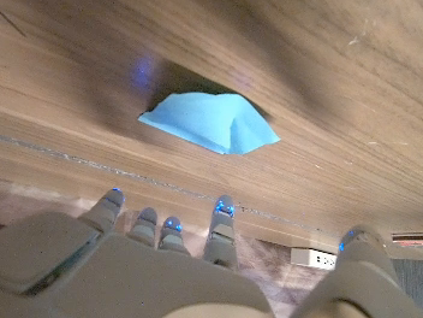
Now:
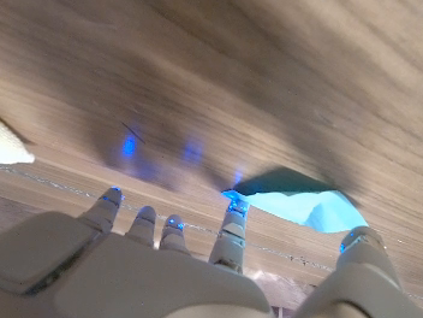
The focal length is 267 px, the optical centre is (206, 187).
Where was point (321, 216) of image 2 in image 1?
[237, 135]
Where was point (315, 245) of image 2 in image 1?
[248, 184]
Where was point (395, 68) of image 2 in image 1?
out of view
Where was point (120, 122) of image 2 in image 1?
out of view
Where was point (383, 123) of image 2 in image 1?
out of view
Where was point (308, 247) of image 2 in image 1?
[242, 188]
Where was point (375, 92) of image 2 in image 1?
out of view
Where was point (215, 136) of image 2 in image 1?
[100, 15]
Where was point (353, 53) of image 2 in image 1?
out of view
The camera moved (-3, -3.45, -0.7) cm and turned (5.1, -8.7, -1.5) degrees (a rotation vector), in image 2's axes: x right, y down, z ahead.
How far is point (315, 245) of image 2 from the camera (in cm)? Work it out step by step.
Match in image 1: (248, 184)
Lens distortion: small, but non-square pixels can throw off triangulation
Depth by eye ≈ 29.5 cm
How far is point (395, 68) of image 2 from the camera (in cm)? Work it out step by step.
Match in image 1: out of view, so can't triangulate
Depth by eye ≈ 7.6 cm
